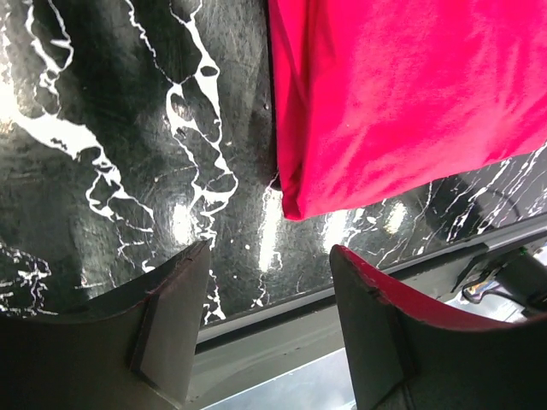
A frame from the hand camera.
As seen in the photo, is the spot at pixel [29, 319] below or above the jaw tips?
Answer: Below
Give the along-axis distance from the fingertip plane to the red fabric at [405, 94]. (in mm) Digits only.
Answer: 68
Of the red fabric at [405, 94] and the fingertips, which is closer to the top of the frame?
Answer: The red fabric at [405, 94]
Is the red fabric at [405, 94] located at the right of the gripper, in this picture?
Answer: Yes
